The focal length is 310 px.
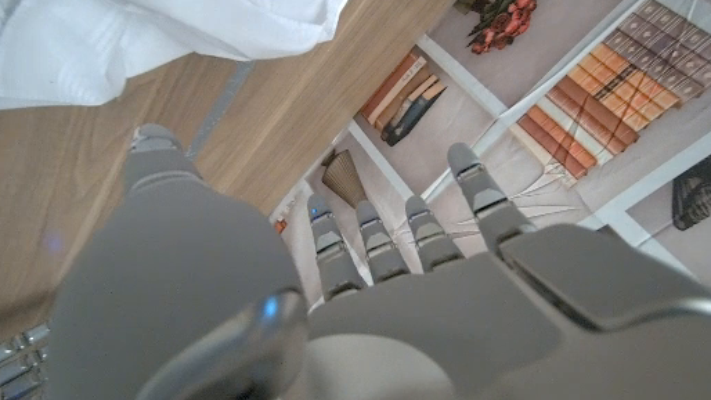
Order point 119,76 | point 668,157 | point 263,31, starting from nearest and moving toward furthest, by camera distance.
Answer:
1. point 263,31
2. point 119,76
3. point 668,157

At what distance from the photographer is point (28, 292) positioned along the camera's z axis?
36.9 cm

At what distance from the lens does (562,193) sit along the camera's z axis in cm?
41.9

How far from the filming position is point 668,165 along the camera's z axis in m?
0.372

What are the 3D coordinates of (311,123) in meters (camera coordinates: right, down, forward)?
(-0.074, -0.114, 0.497)

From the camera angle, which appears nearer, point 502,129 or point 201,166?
point 201,166

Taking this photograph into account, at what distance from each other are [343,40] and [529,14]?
25.3 cm

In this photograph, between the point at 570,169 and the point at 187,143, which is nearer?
the point at 187,143

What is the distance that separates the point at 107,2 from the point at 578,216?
51.1 cm

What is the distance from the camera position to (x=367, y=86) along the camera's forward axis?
0.516m

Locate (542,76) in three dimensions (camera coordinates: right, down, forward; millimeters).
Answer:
(242, -148, 426)

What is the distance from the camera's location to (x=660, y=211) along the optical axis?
1.241 feet

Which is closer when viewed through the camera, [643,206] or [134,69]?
[134,69]

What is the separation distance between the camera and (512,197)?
446 mm

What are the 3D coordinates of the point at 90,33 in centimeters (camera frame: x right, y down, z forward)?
(-17.6, -10.1, 18.8)

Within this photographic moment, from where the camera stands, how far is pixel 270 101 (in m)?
0.395

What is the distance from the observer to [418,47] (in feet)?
1.677

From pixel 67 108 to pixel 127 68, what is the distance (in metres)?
0.069

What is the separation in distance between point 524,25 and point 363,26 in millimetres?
221

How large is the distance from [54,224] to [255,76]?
0.898ft

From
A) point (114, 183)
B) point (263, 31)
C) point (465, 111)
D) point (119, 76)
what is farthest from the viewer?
point (465, 111)

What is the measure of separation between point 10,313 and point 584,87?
79.3 cm

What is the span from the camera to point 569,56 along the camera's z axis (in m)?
0.413
